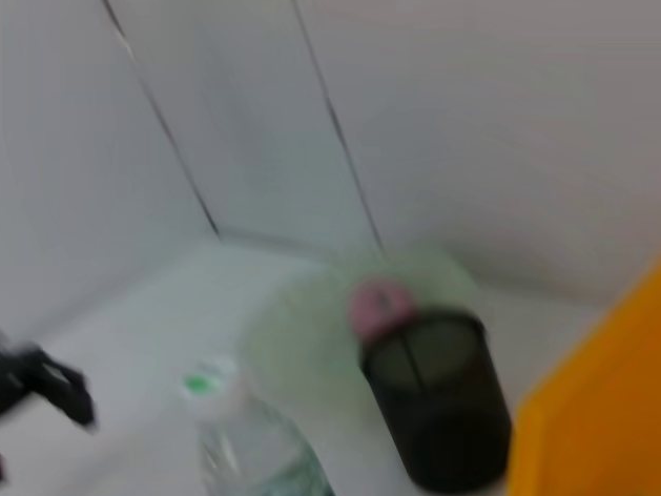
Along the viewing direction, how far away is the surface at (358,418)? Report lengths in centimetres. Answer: Around 51.4 cm.
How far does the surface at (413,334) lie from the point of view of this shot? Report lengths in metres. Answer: Roughly 0.433 m from the viewpoint.
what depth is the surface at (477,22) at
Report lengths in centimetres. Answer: Approximately 48.6 cm.
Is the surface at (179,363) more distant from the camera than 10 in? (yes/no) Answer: yes
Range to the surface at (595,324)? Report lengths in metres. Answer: 0.523 m or so.
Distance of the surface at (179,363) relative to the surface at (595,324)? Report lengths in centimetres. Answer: That's roughly 41.8 cm.
